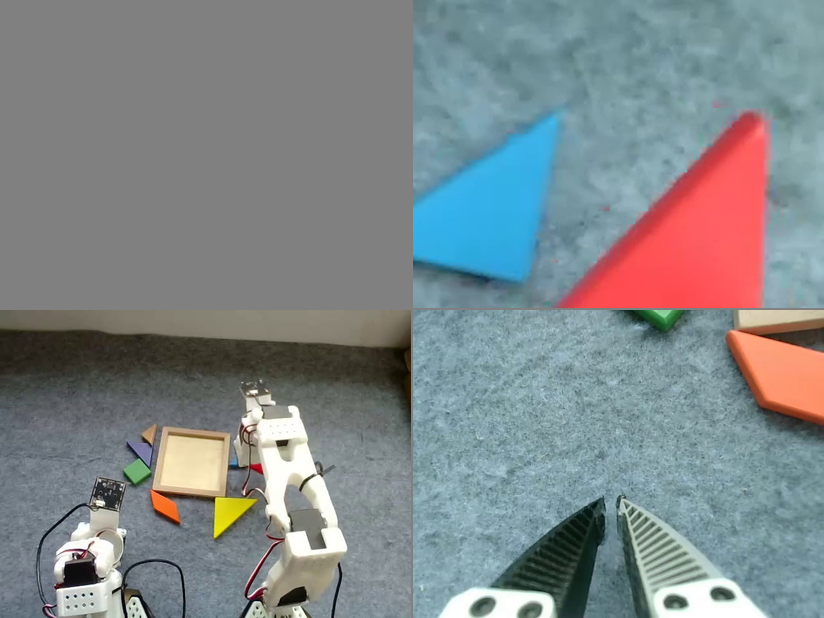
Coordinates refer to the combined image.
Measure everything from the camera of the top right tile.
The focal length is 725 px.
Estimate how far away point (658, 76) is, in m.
0.140
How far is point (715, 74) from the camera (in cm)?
14.0
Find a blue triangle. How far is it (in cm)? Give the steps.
Position in the image: (476, 218)
Edge pixels: (454, 174), (522, 280)
Span in pixels = √((522 - 454)² + (280 - 174)²) = 126 px
Physical span ≈ 2.5 cm
Depth = focal length × physical span / span in pixels = 725 × 2.5 / 126 = 14.4 cm
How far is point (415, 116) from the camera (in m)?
0.144
